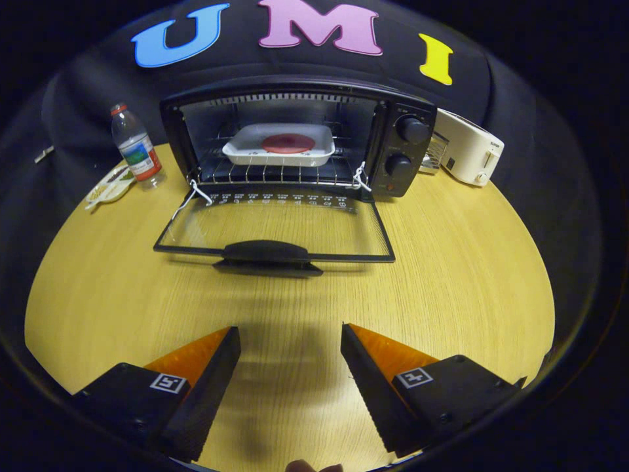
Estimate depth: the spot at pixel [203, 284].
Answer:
18.1 cm
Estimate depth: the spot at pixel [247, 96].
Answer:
14.9 cm
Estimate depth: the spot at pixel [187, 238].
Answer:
21.3 cm
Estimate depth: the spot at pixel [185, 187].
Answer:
29.7 cm
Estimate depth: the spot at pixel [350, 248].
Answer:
22.4 cm
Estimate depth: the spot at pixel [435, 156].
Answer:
37.9 cm
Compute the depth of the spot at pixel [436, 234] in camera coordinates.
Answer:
25.8 cm
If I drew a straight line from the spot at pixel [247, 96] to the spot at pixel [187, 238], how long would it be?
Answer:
19.1 cm
